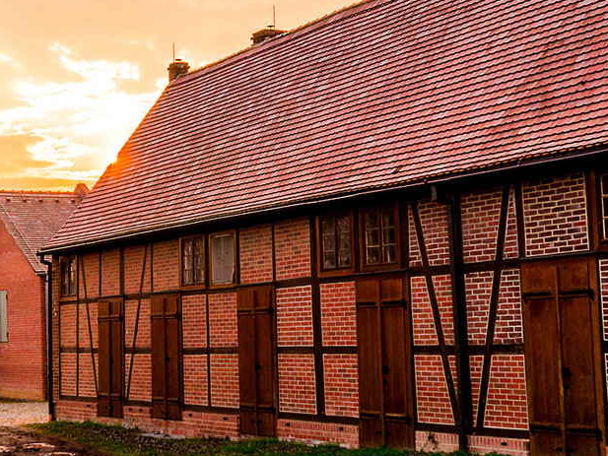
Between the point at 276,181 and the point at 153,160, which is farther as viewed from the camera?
the point at 153,160

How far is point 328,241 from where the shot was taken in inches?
591

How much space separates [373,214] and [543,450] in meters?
4.07

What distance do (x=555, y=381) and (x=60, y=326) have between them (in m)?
13.7

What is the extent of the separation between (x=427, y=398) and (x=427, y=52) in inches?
226

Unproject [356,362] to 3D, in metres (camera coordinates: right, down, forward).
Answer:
(0.73, 1.95, 14.33)

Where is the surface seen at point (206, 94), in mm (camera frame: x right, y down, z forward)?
(-2207, -3007, 21660)

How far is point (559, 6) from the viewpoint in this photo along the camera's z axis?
560 inches

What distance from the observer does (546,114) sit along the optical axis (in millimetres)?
12465

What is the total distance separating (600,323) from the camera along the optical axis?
448 inches

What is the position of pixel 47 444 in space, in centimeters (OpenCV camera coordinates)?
(-451, 381, 1691)

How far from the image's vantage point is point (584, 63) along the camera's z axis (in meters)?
12.8

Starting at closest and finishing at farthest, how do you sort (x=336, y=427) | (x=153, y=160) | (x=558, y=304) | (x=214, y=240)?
(x=558, y=304) → (x=336, y=427) → (x=214, y=240) → (x=153, y=160)

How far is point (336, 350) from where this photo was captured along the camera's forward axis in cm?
1473

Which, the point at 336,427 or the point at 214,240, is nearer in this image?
the point at 336,427

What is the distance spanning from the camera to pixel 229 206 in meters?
16.8

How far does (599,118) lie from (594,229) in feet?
4.36

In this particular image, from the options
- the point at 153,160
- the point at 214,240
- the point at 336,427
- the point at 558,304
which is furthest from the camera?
the point at 153,160

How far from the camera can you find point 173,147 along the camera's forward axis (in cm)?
2100

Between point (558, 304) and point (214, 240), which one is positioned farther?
point (214, 240)

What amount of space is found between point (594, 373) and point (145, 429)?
10.2 metres

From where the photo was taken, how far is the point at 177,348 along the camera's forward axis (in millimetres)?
18392

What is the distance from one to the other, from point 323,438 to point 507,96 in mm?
5721
